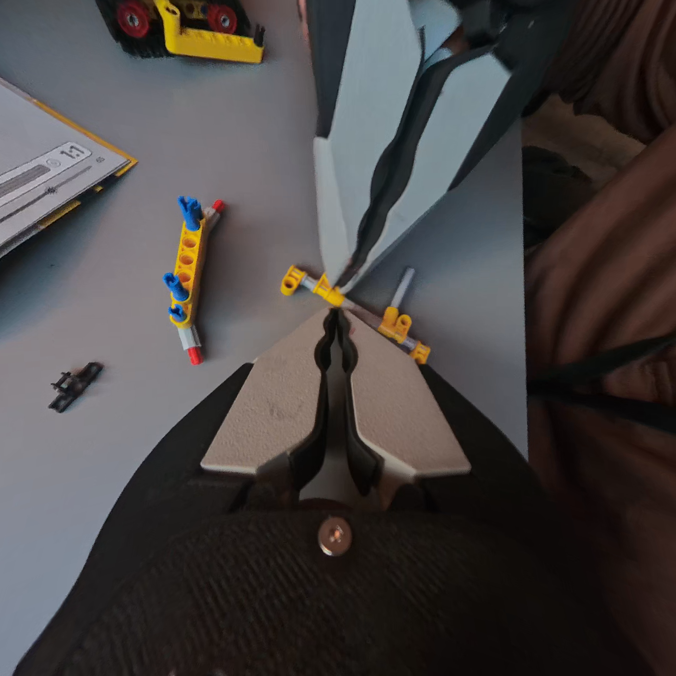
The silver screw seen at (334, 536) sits 5.2 centimeters from the camera.
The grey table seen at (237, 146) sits 16.2 centimeters from the camera.
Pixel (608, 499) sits 16.2 centimeters from the camera.
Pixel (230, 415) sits 7.7 centimeters from the camera.
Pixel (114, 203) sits 13.5 centimeters from the camera.
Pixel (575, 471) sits 18.2 centimeters from the camera.
